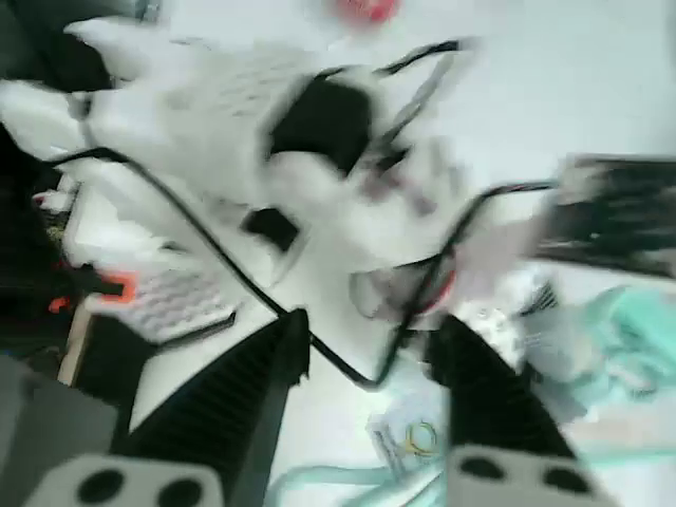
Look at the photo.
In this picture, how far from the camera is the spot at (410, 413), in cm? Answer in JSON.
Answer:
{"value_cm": 34.7}
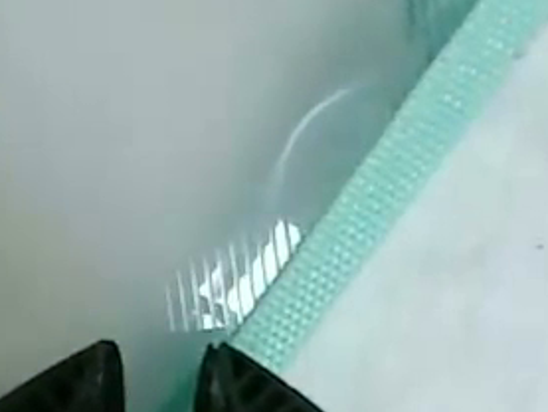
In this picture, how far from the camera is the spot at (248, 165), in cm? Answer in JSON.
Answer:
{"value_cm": 14.9}
